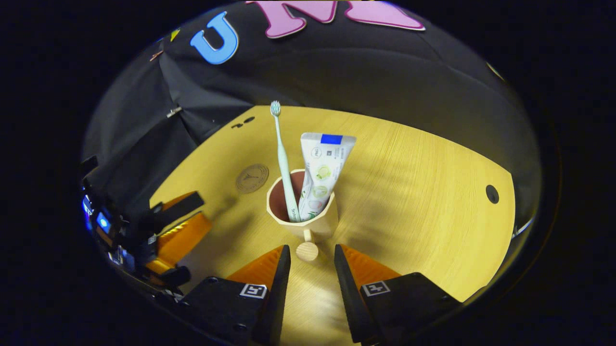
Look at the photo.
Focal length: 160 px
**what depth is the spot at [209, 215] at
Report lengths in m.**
About 0.302 meters

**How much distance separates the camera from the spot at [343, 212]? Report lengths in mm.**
About 227 millimeters

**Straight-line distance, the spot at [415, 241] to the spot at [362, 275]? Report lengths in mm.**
About 139 millimeters

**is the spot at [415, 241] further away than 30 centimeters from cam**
No

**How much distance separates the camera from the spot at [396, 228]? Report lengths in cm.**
About 18.3 centimeters

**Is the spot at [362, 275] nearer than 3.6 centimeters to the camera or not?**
No

